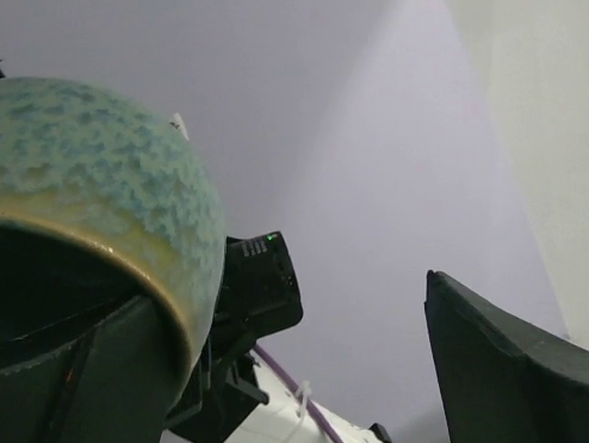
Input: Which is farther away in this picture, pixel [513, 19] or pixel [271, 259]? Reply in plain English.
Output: Probably pixel [513, 19].
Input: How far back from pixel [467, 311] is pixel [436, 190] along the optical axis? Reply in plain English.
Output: 66.4 centimeters more distance.
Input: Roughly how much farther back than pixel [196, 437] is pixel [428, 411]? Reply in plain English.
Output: About 46.2 centimeters.
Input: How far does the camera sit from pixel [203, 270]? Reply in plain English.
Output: That's 13.9 centimeters.
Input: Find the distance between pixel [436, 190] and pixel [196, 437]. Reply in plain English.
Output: Roughly 56.4 centimeters in a straight line.
